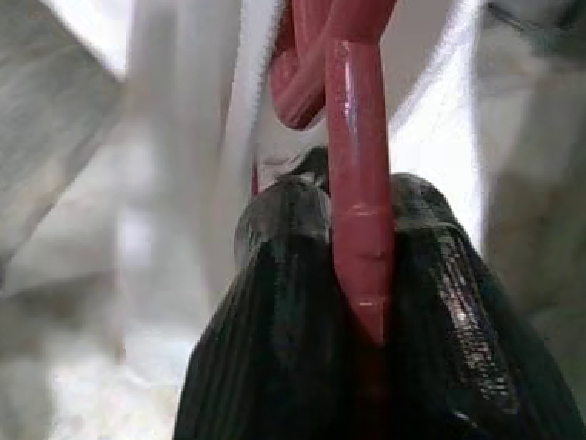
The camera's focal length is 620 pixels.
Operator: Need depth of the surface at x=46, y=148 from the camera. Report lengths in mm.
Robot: 854 mm.
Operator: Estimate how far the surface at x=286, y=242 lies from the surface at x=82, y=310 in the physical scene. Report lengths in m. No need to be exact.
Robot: 0.77 m.
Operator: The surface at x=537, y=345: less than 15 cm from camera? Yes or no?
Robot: Yes.
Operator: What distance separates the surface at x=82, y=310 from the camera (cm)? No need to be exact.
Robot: 79 cm.
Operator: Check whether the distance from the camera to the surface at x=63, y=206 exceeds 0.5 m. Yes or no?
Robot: Yes.
